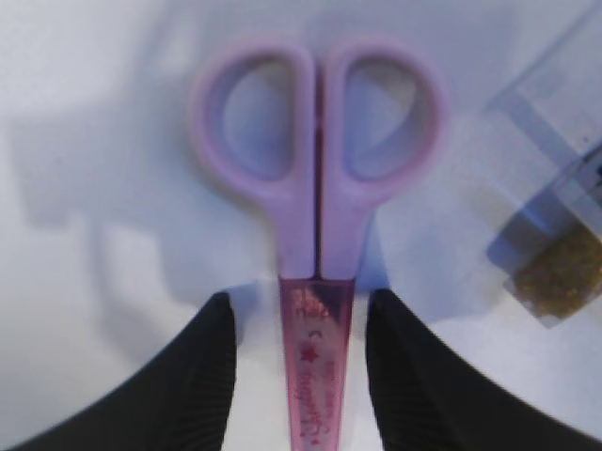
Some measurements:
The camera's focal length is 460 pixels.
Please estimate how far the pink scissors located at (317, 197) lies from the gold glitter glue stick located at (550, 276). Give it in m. 0.055 meters
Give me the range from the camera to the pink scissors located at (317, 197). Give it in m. 0.103 meters
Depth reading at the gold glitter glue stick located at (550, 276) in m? 0.103 meters
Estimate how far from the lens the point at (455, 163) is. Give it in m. 0.103 meters
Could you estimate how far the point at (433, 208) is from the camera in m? 0.108 meters
